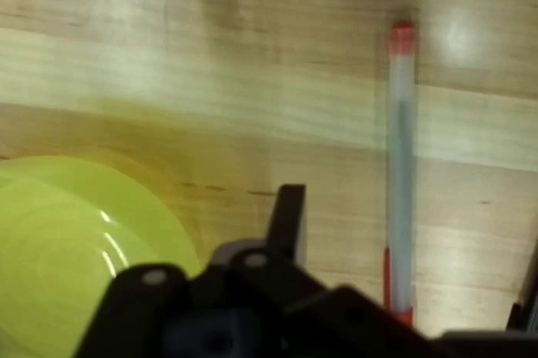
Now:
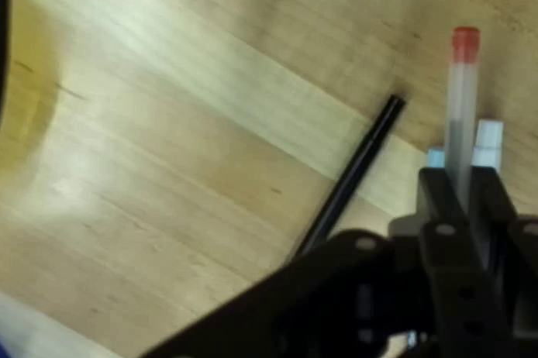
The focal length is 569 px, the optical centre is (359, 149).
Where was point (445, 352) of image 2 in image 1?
on the gripper
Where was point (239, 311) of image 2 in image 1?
on the gripper
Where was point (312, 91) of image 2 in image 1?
[486, 99]
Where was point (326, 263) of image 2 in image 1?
on the gripper
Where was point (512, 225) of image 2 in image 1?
on the gripper
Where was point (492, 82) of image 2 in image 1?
out of view
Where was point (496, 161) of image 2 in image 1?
out of view
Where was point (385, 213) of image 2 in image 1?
out of view
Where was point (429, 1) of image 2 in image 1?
out of view
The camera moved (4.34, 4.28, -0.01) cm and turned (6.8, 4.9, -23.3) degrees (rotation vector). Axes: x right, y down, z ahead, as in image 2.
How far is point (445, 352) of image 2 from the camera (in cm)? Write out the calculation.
In image 1: it moves with the camera, so can't triangulate
Depth ≈ 8.3 cm
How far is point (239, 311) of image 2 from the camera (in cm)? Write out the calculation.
In image 1: it moves with the camera, so can't triangulate
Depth ≈ 9.7 cm
